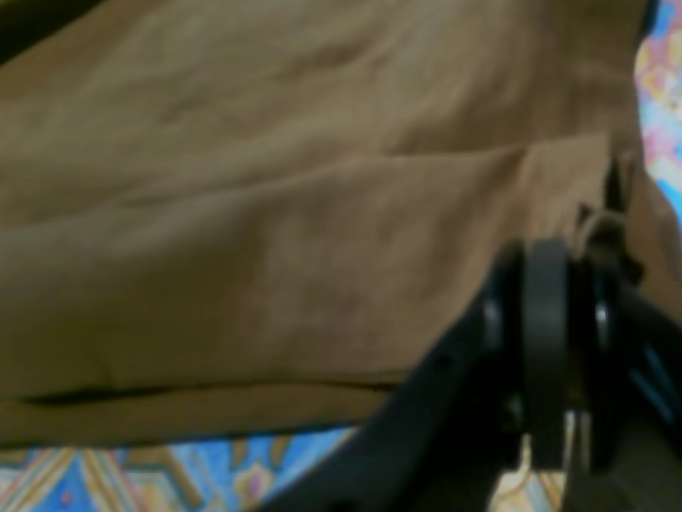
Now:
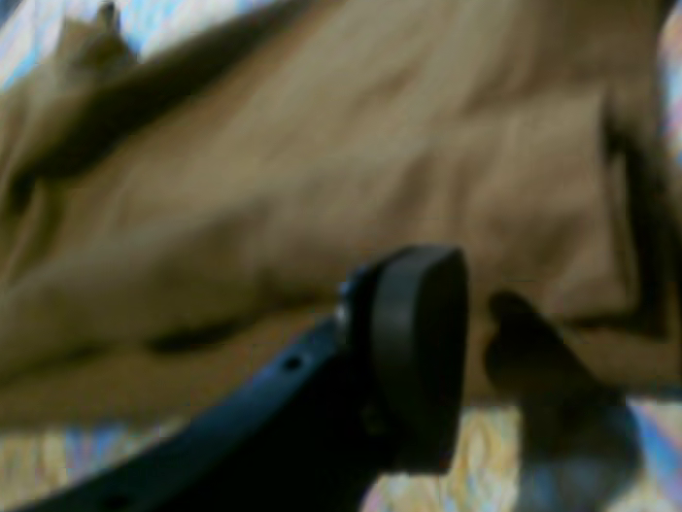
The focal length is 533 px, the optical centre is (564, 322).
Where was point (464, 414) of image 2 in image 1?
hidden
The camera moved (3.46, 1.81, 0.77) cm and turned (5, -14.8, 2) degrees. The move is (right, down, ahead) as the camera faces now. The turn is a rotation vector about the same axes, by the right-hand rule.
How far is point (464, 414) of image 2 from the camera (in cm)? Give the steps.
Match in image 1: hidden, so can't triangulate
Depth ≈ 15.1 cm
